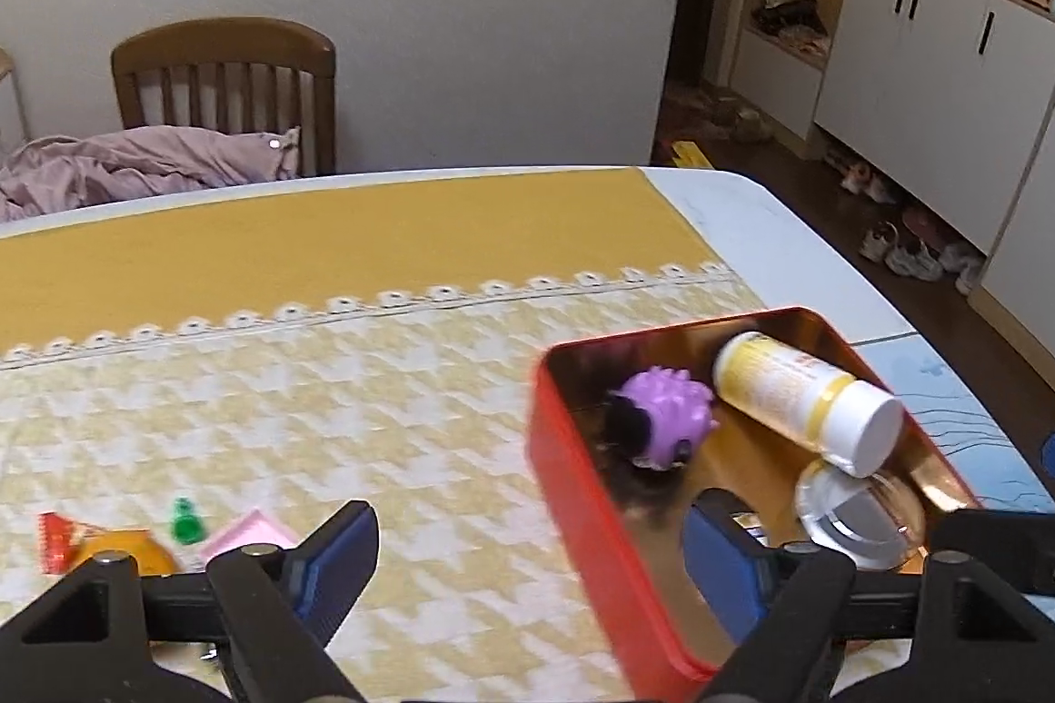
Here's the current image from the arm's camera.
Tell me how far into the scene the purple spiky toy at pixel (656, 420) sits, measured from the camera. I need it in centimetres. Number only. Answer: 32.8
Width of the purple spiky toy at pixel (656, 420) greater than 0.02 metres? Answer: yes
